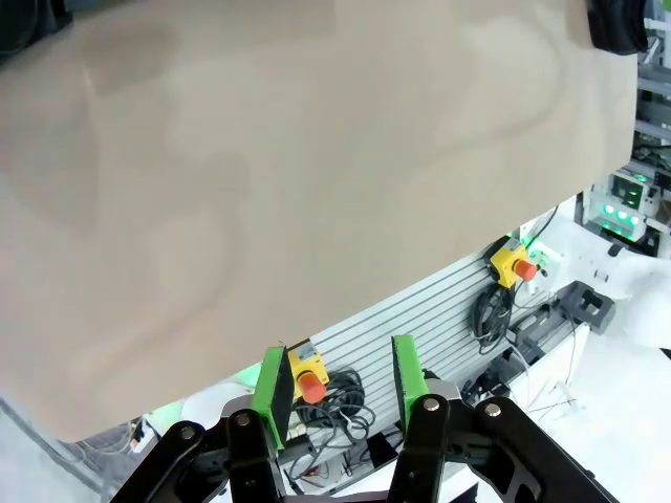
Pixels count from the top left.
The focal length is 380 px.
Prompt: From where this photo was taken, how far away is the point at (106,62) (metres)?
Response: 0.231

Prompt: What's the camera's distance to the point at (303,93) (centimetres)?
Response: 32.2

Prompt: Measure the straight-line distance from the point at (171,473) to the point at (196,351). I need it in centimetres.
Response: 32.8

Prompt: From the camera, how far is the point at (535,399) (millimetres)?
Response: 1056

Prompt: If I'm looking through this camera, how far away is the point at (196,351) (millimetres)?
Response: 387

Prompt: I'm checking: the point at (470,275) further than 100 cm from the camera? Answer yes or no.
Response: No.

